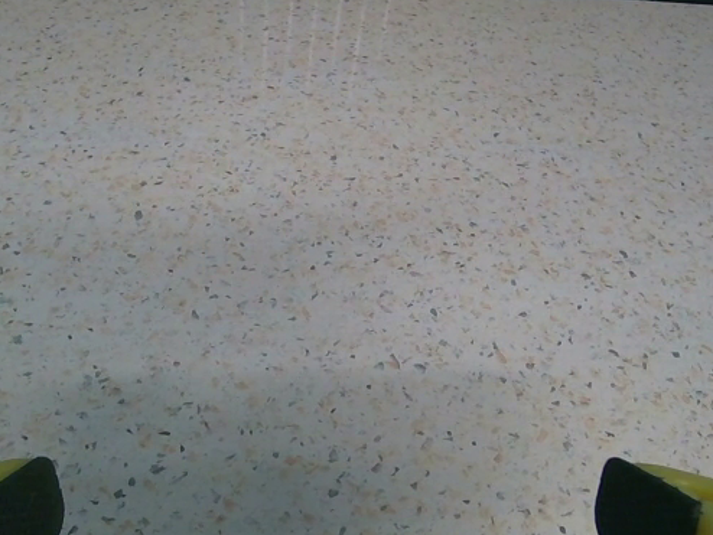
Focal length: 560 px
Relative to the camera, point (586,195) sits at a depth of 28 cm.
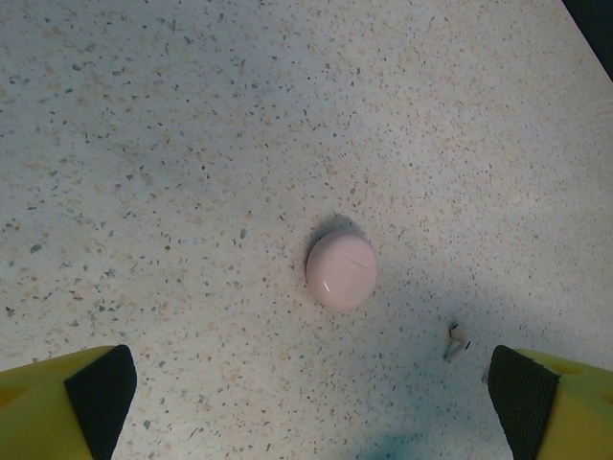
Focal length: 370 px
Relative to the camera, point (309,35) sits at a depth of 24 cm.
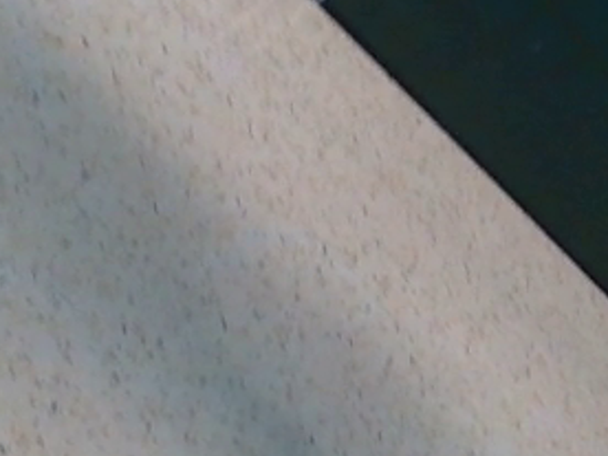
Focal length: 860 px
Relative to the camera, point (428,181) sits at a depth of 51 cm.
